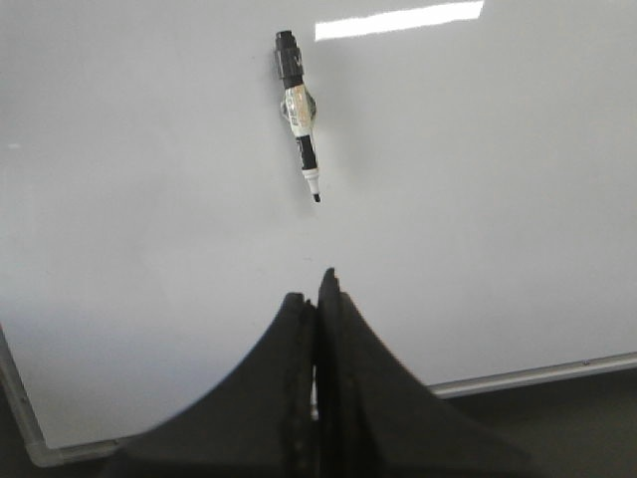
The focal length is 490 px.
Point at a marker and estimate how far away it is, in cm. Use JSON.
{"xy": [297, 107], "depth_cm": 39.6}
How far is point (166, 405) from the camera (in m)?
0.500
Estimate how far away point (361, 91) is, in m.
0.416
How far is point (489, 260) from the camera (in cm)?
46.8
